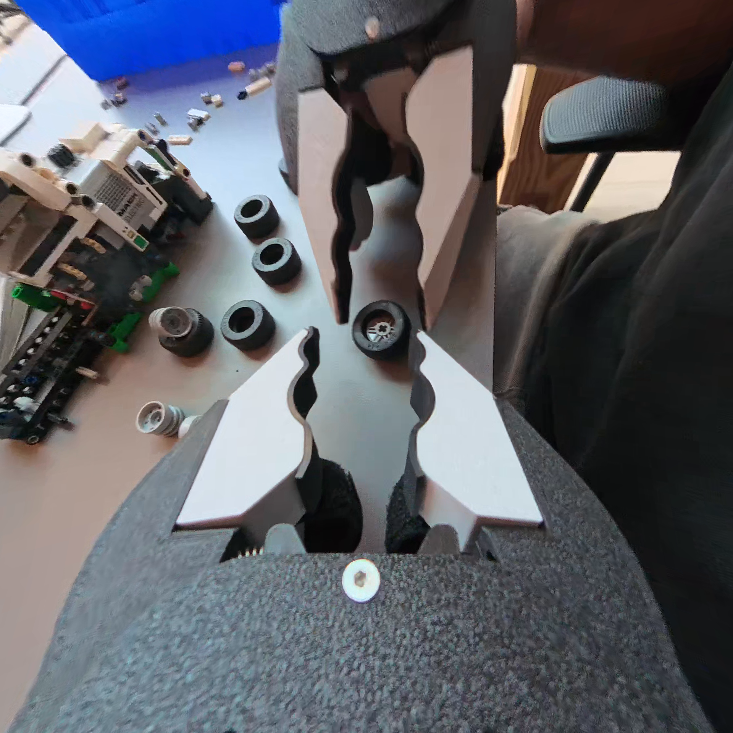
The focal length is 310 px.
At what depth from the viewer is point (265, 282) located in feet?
0.670

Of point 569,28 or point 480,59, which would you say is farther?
point 569,28

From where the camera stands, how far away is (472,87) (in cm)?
11.0

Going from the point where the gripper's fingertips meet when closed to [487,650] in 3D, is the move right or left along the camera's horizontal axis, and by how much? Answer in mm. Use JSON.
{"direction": "right", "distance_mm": 17}

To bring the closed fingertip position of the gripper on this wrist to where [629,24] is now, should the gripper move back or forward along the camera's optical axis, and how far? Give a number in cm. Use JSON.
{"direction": "forward", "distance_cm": 2.9}

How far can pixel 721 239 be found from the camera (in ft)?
0.397

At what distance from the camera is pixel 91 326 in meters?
0.207

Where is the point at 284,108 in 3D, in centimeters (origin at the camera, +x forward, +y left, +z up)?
(13.9, 3.7, 11.7)

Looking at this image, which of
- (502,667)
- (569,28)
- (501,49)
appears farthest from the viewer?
(569,28)

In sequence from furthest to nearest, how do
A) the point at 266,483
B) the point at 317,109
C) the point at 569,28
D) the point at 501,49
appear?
the point at 569,28 > the point at 317,109 > the point at 501,49 > the point at 266,483

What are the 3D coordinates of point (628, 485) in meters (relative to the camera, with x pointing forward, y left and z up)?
(0.152, -0.129, -0.058)

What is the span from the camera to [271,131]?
10.74 inches

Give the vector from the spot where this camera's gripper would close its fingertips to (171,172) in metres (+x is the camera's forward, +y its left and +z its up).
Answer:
(0.066, 0.139, 0.124)

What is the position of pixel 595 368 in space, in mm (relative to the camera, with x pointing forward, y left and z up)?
(210, -157, -1)

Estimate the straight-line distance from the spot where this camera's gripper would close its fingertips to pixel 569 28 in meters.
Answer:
0.227

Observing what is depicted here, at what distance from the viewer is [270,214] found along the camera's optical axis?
21.7 cm

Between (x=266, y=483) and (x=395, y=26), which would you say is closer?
(x=266, y=483)

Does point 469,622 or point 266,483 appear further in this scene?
point 266,483

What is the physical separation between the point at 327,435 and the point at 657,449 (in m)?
0.153

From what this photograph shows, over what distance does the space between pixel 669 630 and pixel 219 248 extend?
12.72 inches

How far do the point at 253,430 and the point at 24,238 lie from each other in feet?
0.704

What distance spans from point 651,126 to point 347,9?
0.913 ft

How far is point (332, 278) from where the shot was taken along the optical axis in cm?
14.9

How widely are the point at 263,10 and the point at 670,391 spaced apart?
0.470 metres

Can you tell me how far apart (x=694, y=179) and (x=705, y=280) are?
0.089m

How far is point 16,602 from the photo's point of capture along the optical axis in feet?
0.523

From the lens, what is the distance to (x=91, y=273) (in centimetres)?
18.6
